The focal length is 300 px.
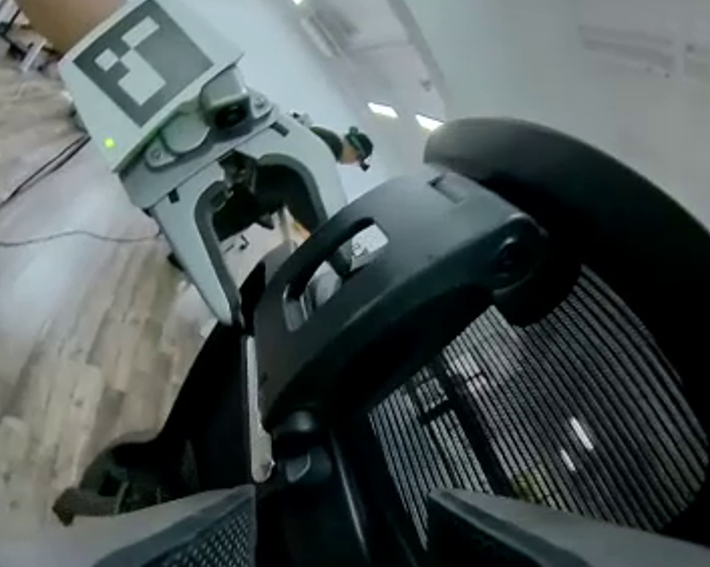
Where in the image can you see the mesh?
(588, 405)

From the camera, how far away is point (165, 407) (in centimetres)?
128.9

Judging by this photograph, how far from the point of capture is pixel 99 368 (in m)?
1.107

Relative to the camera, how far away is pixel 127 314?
4.801 feet

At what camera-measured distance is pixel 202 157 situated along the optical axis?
0.660ft
